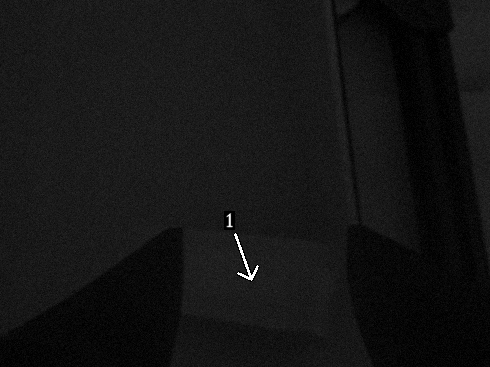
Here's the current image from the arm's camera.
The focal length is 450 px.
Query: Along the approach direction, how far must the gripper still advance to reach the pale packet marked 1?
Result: 1.4 inches
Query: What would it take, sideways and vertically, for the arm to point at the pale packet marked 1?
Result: 0.1 inches to the left, then 1.4 inches down
